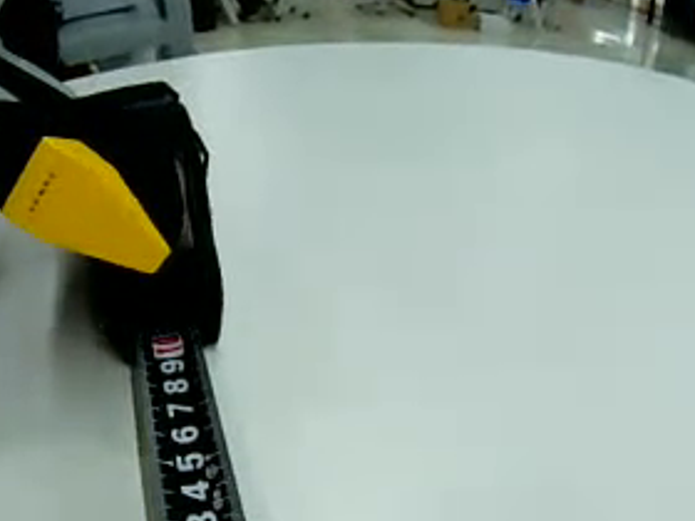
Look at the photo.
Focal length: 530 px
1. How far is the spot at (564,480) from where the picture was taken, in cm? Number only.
16
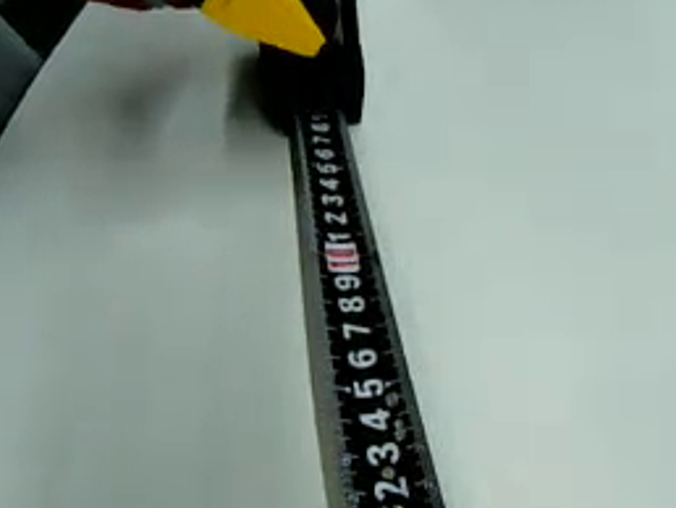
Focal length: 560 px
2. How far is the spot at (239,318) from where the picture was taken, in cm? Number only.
19
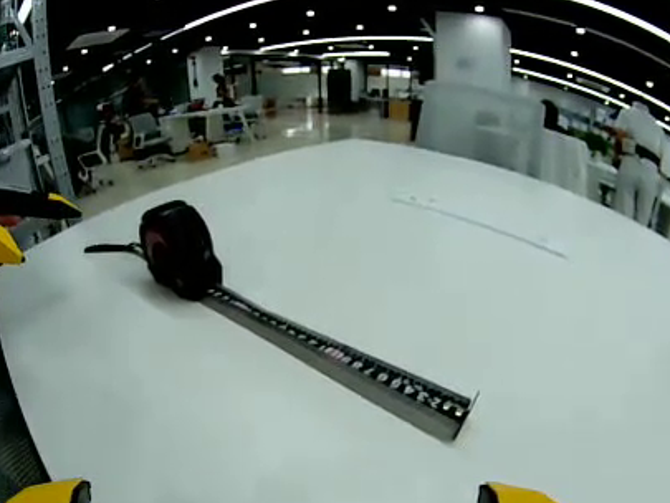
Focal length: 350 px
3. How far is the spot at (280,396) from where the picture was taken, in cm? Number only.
20
